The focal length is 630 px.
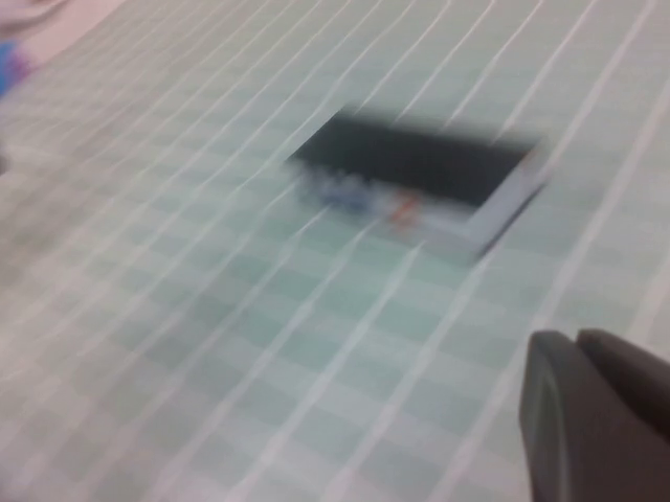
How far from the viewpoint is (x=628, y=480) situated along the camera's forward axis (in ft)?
0.223

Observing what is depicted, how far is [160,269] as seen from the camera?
1.642 ft

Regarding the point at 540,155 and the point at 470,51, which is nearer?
the point at 540,155

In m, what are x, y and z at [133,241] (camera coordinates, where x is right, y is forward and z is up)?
(-0.165, 0.543, 0.015)

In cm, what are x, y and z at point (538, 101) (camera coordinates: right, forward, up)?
(16.1, 48.1, 11.9)

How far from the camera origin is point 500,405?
1.053 ft

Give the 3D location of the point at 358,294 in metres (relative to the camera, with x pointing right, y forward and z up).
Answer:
(0.021, 0.407, -0.024)

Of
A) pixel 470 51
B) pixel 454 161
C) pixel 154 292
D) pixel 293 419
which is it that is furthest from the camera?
pixel 470 51

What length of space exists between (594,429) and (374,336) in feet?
0.983

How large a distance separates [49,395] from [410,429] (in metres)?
0.259

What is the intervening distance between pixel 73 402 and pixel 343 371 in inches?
7.51

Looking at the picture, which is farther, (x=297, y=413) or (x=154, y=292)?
(x=154, y=292)

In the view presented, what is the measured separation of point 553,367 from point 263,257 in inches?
14.81

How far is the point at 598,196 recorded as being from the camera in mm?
396

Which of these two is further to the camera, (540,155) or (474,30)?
(474,30)

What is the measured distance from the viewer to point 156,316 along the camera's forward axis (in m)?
0.462

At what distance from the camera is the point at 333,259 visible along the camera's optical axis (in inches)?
17.25

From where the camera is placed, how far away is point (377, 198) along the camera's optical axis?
16.63 inches

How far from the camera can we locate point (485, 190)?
38.4cm

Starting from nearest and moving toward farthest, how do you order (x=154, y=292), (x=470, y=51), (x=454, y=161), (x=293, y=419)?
(x=293, y=419), (x=454, y=161), (x=154, y=292), (x=470, y=51)

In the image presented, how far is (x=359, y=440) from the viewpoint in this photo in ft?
1.090

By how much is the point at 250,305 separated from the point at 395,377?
127 mm

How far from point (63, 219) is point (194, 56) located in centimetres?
29.0
